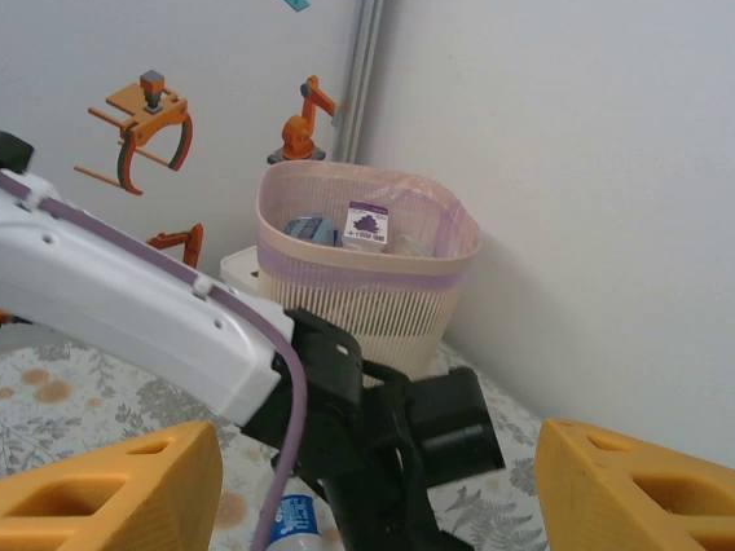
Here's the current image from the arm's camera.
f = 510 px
(1) Assess if the spot at x=672, y=39 is at a larger distance from the camera than the spot at x=524, y=51. Return JSON.
Solution: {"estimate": false}
(2) What's the camera's distance to the spot at x=78, y=452? Answer in centimeters. Return JSON.
Solution: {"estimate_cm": 59.0}
(3) What's the z-distance of the spot at x=570, y=264 from the camera? Answer in centimeters. Return JSON.
Solution: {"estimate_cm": 73.3}
